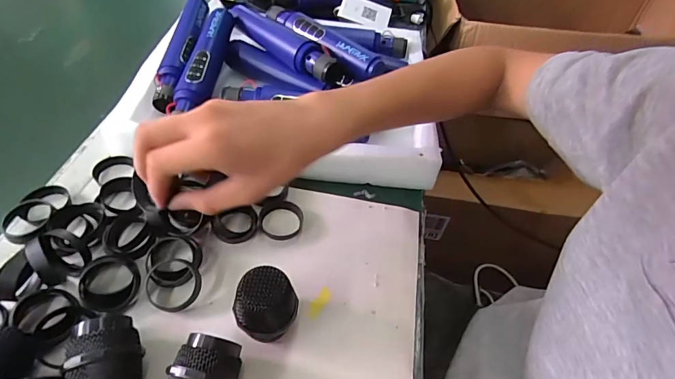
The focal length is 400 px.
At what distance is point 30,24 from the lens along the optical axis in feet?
2.504

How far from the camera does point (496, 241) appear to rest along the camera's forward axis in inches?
29.54

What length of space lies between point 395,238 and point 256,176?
6.94 inches

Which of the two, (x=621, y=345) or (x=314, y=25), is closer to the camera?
(x=621, y=345)

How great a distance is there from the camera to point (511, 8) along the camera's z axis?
3.459 feet

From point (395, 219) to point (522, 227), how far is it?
15.22 inches

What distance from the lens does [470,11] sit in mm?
1057

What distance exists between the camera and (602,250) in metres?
0.303

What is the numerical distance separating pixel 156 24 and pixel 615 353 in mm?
1010

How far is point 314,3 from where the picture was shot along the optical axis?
2.142ft

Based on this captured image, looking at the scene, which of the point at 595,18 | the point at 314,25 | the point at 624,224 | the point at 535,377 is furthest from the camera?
the point at 595,18

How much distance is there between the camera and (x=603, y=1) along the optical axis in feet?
3.386

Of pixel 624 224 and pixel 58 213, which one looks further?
pixel 58 213

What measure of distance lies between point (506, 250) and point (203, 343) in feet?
2.105

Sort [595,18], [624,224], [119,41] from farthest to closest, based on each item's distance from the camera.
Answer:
[595,18] > [119,41] > [624,224]

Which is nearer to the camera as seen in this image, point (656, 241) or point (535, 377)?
point (656, 241)

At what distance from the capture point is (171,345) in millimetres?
314

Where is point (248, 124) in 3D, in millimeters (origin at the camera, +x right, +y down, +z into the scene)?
(-61, -45, 273)

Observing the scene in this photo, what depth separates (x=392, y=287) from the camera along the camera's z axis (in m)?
0.362

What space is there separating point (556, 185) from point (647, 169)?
577 mm

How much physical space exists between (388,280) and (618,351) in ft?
0.596

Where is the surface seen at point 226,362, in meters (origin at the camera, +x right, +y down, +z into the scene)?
(-0.076, 0.118, 0.268)

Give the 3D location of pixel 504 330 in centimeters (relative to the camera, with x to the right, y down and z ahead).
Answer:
(18.3, 15.5, 43.4)
